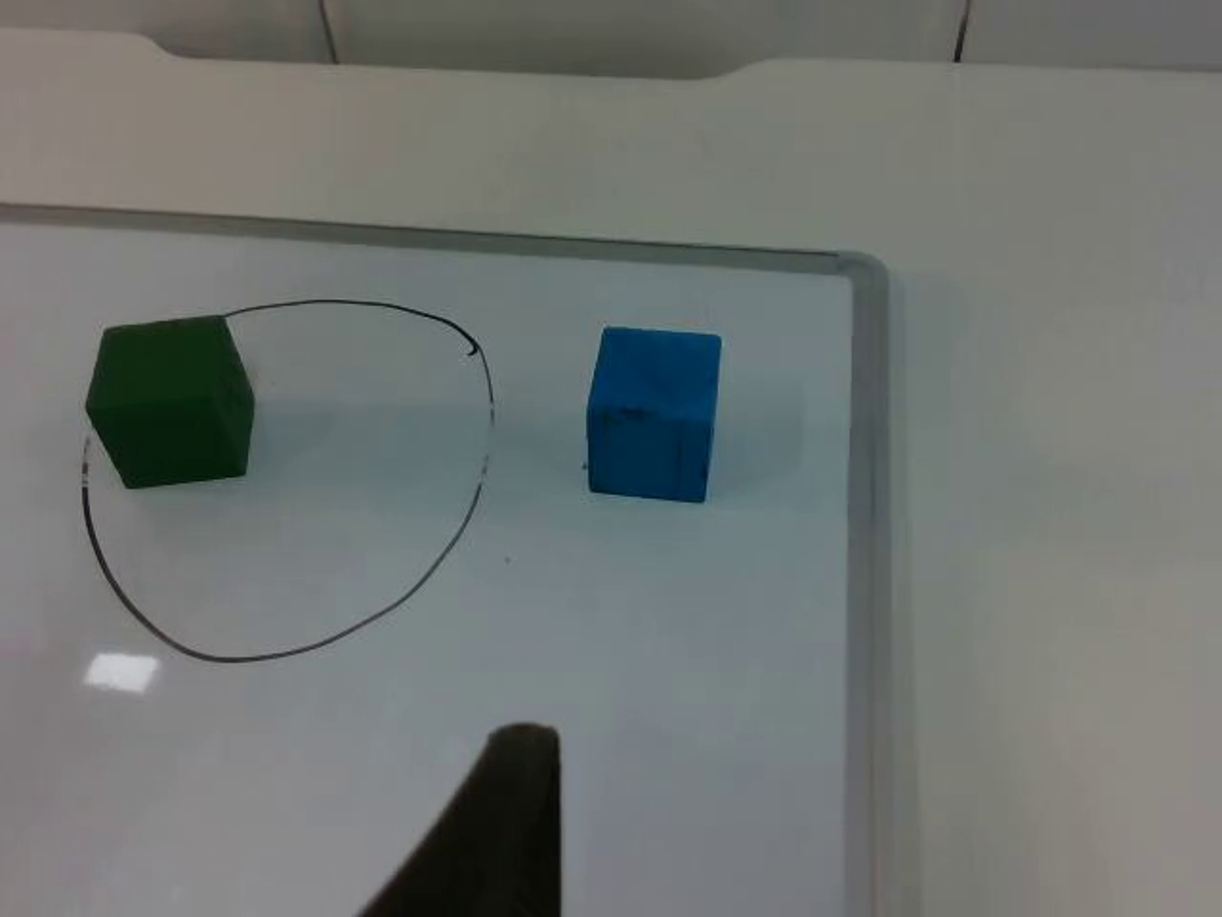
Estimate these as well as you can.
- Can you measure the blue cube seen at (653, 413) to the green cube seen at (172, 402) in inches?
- 7.4 inches.
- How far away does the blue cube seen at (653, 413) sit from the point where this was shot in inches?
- 17.4 inches.
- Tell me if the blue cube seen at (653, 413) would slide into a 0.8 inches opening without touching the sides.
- No.
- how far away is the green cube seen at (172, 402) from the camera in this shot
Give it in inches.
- 18.0 inches.
